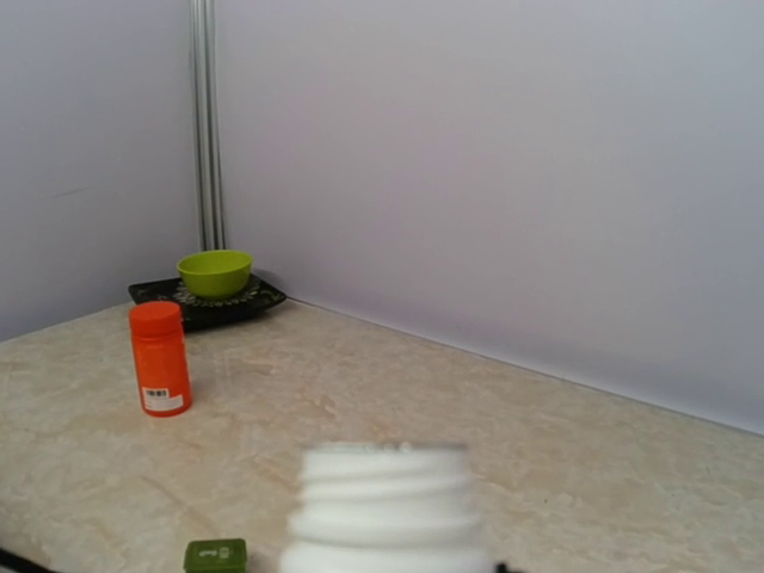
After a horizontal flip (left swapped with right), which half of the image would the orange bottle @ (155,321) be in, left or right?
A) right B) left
A
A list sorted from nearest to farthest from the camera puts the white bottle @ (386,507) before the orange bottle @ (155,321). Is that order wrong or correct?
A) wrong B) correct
B
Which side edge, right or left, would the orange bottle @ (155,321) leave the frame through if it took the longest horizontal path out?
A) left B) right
B
